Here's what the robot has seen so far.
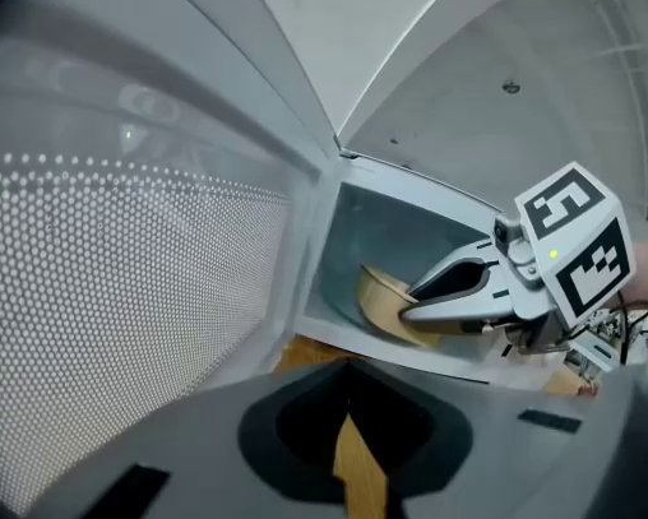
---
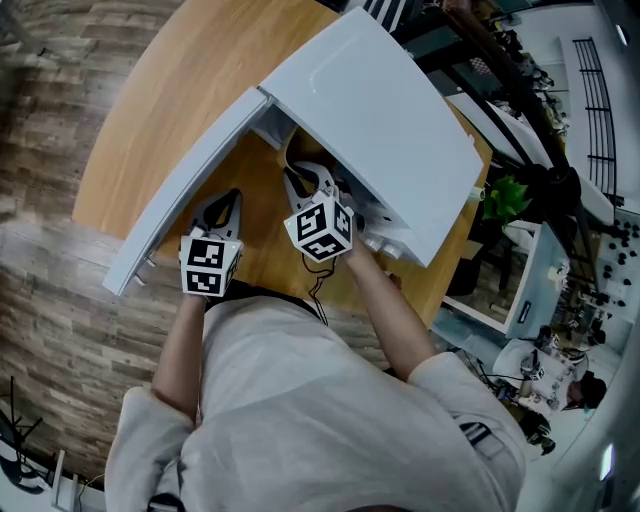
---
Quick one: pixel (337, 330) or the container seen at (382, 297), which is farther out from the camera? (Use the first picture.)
Pixel (337, 330)
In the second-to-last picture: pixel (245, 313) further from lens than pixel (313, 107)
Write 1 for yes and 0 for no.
1
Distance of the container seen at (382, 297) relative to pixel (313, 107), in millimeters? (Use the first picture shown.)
Approximately 173 millimeters
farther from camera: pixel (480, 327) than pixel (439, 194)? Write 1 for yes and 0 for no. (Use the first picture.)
0
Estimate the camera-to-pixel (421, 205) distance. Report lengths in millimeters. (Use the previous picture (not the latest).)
Approximately 190 millimeters
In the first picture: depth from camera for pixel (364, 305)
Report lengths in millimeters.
Approximately 202 millimeters
